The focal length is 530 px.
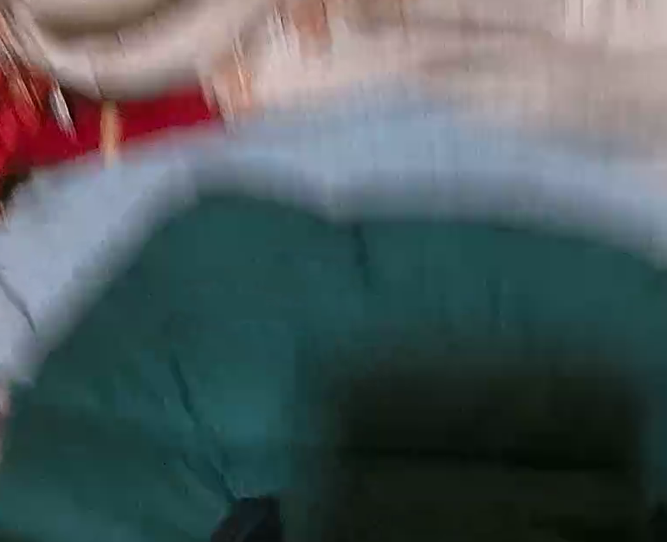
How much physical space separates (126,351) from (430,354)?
130 millimetres

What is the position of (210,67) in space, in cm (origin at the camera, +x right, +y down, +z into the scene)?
(-9.0, -14.1, 34.5)

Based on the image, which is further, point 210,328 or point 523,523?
point 210,328

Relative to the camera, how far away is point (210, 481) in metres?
0.17

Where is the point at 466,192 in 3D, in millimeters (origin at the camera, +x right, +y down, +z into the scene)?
(77, -48, 309)

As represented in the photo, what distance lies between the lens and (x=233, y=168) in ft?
1.09

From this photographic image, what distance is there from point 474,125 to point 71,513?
11.86 inches

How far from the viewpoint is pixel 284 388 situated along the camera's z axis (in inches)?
7.79

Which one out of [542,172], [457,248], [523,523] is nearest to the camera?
[523,523]

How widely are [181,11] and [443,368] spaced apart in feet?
1.07

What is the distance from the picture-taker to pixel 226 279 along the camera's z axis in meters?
0.24

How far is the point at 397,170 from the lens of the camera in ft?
1.04

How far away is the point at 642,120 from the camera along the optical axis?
0.30 m

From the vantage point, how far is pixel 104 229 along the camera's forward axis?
12.08 inches

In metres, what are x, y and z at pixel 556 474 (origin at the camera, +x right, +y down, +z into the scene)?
(0.075, 0.069, 0.161)

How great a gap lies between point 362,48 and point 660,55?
20.1cm

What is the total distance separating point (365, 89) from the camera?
0.33 metres

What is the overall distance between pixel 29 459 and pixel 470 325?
19.9 centimetres

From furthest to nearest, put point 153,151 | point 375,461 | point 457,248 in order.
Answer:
point 153,151, point 457,248, point 375,461

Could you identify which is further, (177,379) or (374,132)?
(374,132)

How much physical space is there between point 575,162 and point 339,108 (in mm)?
154

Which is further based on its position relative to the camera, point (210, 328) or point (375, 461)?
point (210, 328)

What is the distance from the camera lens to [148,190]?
1.078ft
